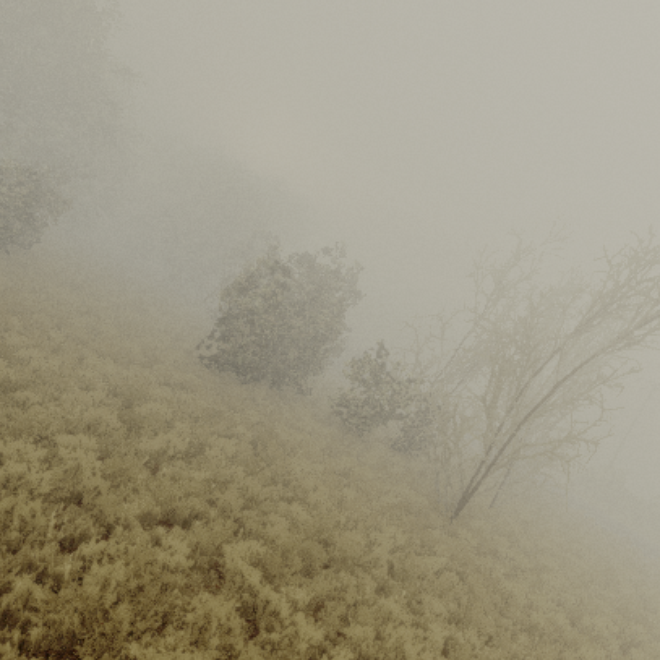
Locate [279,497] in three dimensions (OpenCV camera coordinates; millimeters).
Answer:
(-1052, 3649, 11012)

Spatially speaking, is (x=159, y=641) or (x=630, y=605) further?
(x=630, y=605)

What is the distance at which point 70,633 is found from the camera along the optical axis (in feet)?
16.1

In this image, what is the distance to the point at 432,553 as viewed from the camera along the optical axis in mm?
11206

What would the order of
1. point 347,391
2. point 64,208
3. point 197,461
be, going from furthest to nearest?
point 64,208 → point 347,391 → point 197,461

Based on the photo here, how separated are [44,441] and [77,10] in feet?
100

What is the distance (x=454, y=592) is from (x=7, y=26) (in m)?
34.8

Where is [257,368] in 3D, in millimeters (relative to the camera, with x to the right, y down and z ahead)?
(-2722, 1660, 20716)

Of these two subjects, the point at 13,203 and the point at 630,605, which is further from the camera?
the point at 13,203

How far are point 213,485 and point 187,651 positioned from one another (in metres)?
4.83

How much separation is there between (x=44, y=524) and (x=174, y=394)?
31.5ft

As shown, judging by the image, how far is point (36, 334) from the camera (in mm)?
13482

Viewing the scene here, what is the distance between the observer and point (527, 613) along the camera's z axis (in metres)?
9.14

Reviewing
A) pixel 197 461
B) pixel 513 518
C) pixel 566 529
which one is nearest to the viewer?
pixel 197 461

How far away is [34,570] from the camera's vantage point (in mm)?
5790

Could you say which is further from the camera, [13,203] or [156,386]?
[13,203]

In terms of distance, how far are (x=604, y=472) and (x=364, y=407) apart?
34.6 m

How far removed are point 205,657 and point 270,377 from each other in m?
17.2

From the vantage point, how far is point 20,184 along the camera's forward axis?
77.8ft

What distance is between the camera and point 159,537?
7.35m

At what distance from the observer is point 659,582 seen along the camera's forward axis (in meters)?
17.9
